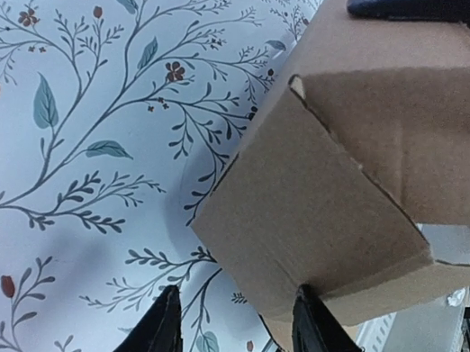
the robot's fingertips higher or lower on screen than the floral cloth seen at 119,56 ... Lower.
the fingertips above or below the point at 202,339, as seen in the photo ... Above.
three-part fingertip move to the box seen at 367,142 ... Right by 3.1 centimeters, up by 5.8 centimeters, forward by 0.1 centimeters.
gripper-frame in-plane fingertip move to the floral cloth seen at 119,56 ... Left by 7.5 centimeters, up by 6.1 centimeters.
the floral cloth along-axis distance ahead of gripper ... 12.1 centimeters.
